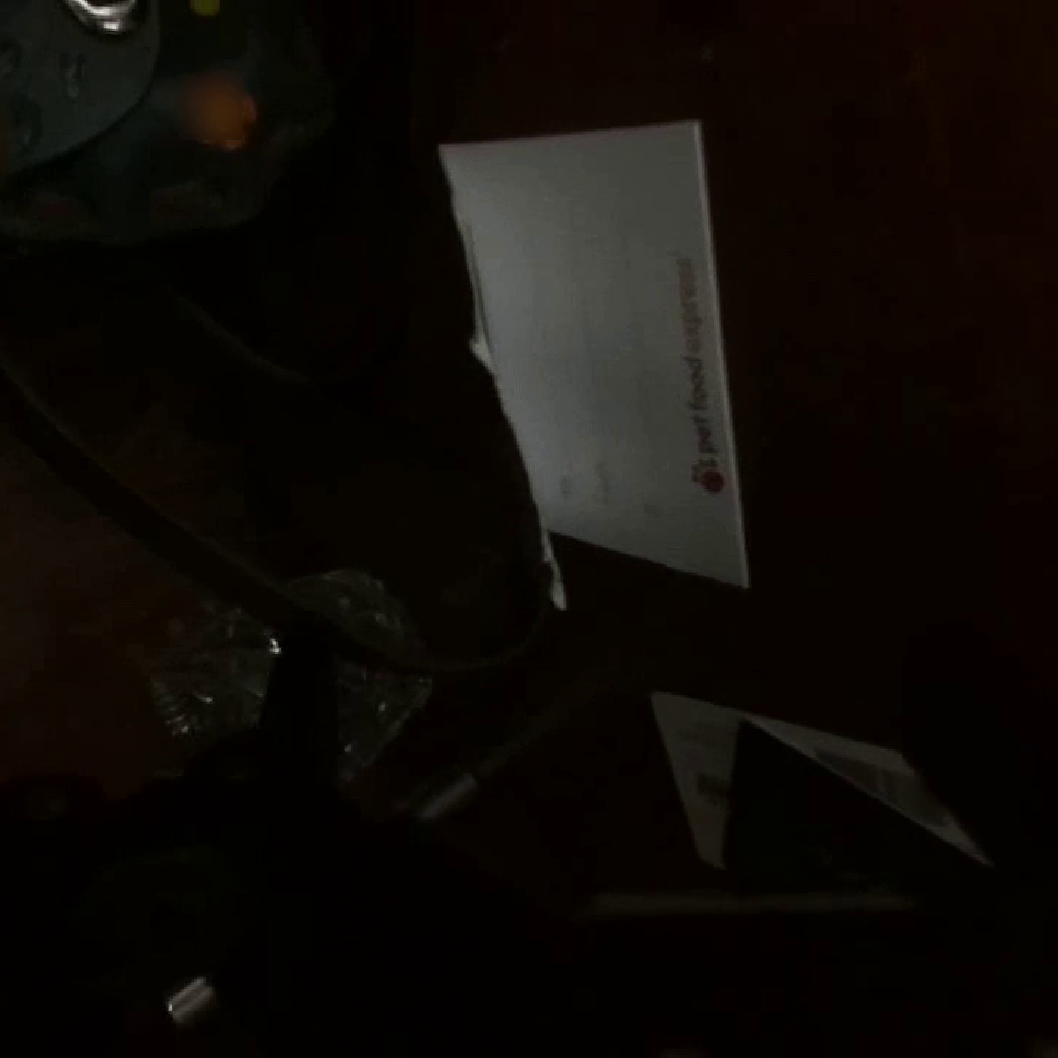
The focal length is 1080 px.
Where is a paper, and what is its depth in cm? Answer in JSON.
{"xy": [581, 207], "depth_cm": 20.6}
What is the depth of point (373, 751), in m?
0.351
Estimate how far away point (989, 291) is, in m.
0.156
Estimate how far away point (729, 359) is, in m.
0.197
